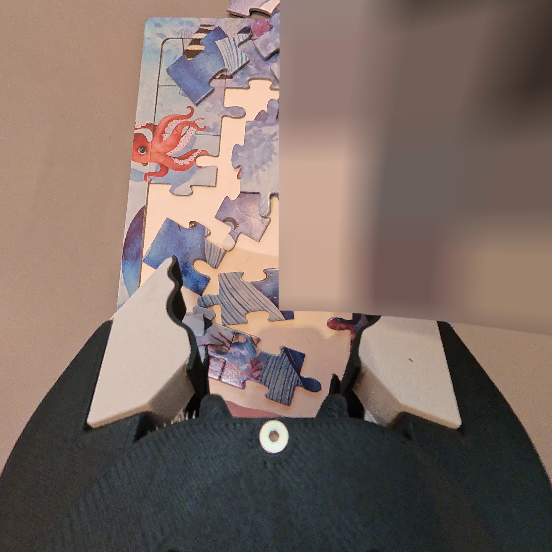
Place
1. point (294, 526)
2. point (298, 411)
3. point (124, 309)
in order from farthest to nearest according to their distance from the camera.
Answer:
point (298, 411), point (124, 309), point (294, 526)

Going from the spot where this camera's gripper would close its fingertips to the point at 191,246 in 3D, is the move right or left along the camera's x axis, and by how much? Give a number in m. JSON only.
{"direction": "left", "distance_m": 0.057}

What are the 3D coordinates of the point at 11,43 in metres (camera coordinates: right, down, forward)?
(-0.190, -0.167, 0.167)

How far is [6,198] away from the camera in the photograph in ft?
0.530

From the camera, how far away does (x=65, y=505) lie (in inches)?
1.70

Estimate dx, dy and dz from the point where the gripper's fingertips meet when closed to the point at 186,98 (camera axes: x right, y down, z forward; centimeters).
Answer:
(-6.2, -10.7, 0.8)

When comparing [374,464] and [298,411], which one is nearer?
[374,464]

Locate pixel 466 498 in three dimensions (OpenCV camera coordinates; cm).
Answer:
(3.6, 4.2, 4.4)

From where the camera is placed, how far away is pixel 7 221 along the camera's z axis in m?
0.161

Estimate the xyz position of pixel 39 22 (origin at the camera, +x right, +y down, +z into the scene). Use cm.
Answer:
(-17.0, -18.2, 16.7)

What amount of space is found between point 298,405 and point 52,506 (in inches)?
4.88

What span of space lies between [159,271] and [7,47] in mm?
219

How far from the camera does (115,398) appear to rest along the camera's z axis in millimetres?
60

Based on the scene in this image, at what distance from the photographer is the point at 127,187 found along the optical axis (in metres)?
0.159

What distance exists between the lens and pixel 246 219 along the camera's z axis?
0.154 m

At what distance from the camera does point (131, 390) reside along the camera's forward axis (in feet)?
0.203

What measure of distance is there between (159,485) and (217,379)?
11.2 cm

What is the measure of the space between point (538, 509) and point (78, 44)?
0.306 m

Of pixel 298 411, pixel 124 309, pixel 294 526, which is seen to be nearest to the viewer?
pixel 294 526

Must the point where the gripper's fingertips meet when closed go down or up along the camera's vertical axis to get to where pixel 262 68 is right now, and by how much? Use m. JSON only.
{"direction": "up", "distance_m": 0.126}

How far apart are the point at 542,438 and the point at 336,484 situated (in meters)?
0.187

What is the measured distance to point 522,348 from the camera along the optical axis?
0.466 feet

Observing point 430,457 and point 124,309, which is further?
point 124,309

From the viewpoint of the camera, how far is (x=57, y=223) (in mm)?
159

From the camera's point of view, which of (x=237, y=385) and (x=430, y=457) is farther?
(x=237, y=385)

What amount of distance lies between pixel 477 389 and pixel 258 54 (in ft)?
0.713

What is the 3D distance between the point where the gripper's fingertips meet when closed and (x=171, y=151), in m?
0.100
